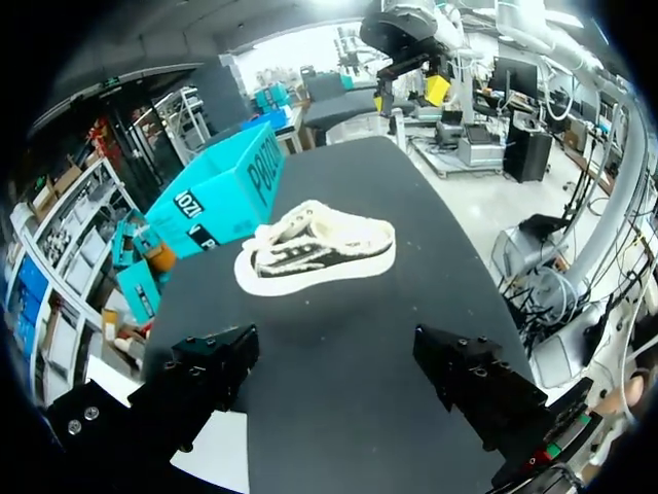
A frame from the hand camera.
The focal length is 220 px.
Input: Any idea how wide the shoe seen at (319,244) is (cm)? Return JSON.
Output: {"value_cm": 12.1}
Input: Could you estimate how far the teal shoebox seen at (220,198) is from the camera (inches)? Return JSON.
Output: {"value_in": 14.5}
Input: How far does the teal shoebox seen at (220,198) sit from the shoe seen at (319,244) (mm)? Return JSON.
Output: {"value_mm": 249}
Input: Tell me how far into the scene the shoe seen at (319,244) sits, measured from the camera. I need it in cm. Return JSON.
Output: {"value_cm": 26.8}
